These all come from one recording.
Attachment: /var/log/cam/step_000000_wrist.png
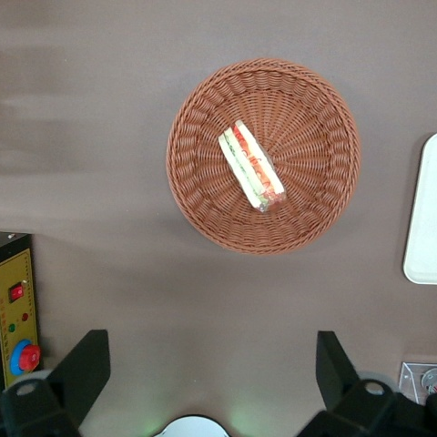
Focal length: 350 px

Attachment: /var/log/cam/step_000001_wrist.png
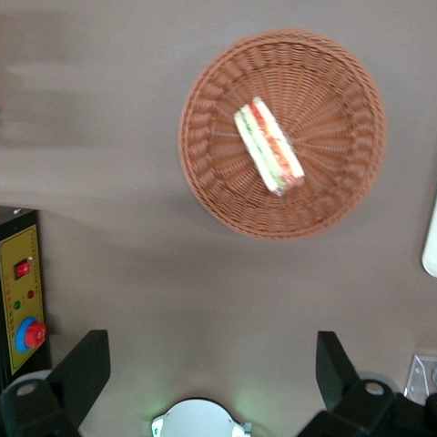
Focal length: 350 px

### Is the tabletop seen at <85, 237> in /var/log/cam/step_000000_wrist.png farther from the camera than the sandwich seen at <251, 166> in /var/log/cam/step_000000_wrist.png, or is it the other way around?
the tabletop

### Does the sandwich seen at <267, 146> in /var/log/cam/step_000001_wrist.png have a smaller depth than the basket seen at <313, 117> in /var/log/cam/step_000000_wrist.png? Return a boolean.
true

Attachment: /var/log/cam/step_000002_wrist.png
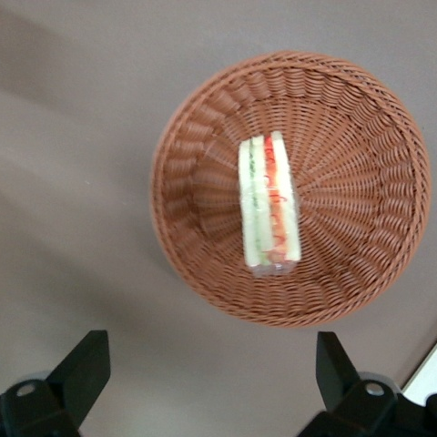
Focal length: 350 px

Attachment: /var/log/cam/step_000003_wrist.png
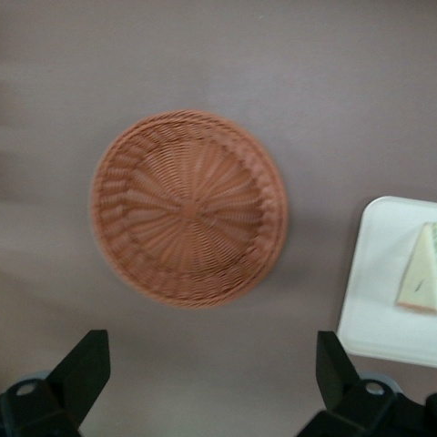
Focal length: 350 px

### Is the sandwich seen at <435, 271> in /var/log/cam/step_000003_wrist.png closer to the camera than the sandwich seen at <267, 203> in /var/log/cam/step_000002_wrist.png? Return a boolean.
false

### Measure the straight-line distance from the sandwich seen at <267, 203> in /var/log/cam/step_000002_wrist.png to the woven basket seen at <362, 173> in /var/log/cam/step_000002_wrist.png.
14 cm

